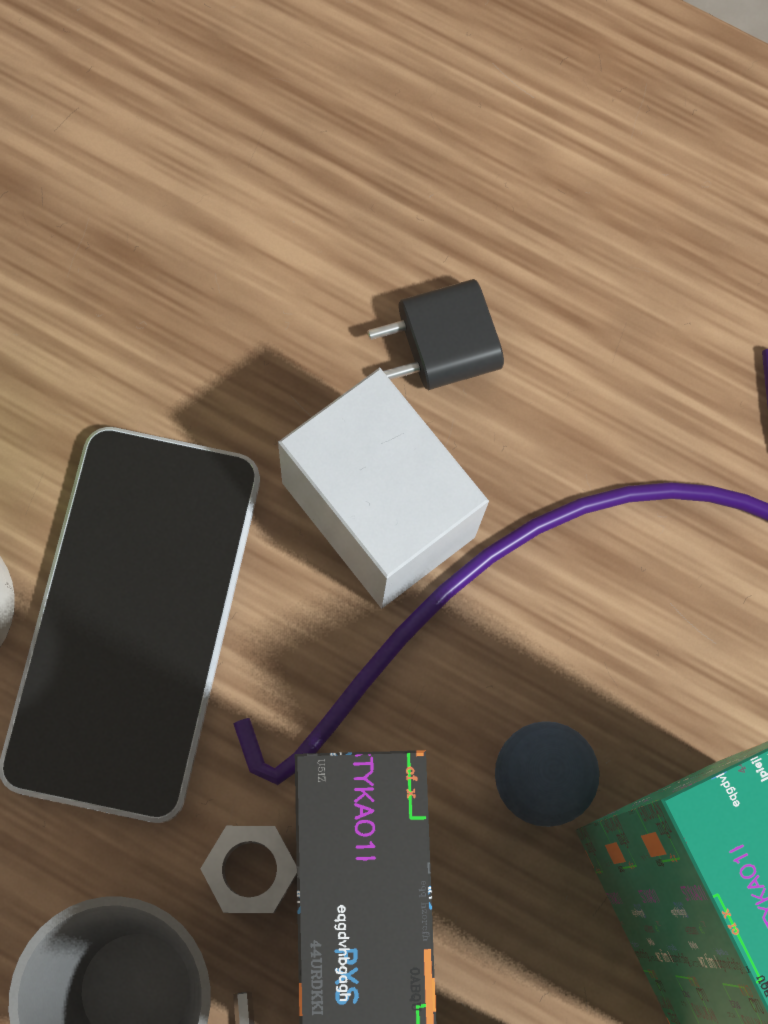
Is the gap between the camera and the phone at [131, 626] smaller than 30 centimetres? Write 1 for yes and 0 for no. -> 0
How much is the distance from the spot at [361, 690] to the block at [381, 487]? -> 8.8 centimetres
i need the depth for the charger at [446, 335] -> 65.9 centimetres
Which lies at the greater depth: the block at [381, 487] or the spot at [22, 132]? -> the spot at [22, 132]
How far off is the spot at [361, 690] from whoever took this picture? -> 63.4 centimetres
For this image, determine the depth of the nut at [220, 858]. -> 60.6 centimetres
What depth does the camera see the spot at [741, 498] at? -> 65.8 centimetres
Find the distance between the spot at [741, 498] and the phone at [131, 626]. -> 25.3 centimetres
